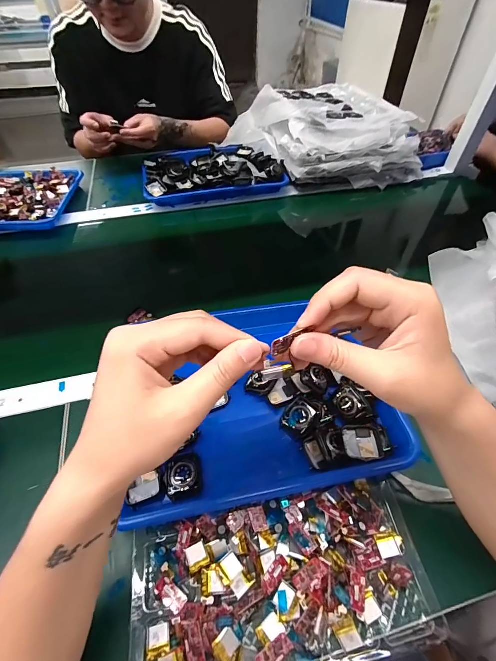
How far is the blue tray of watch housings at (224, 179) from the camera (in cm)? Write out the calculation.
Edges: (143, 183), (284, 165)
Real span ≈ 33.8 cm
Span in the image = √((284 - 143)² + (183 - 165)²) = 142 px
Focal length ≈ 320 px
Depth = focal length × real span / span in the image = 320 × 33.8 / 142 = 76.2 cm
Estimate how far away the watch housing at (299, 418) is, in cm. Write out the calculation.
Edges: (312, 400), (292, 436)
Real span ≈ 4.7 cm
Span in the image = √((312 - 292)² + (436 - 400)²) = 41 px
Depth = focal length × real span / span in the image = 320 × 4.7 / 41 = 36.7 cm
